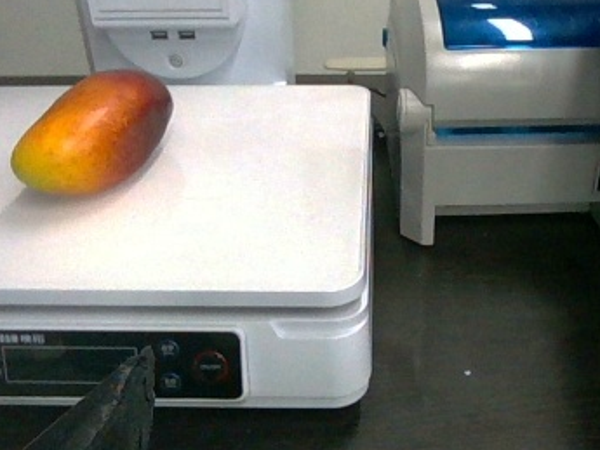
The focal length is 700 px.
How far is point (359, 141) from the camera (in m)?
0.482
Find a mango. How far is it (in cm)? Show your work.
Pixel: (101, 131)
Endpoints: (58, 99), (133, 174)
Apparent size = sqrt((133 - 58)**2 + (174 - 99)**2) = 106 px
Actual size ~ 5.9 cm
Distance from the camera = focal length * actual size / apparent size = 700 * 5.9 / 106 = 39.0 cm
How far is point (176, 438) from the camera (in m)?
0.364
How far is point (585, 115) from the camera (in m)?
0.479
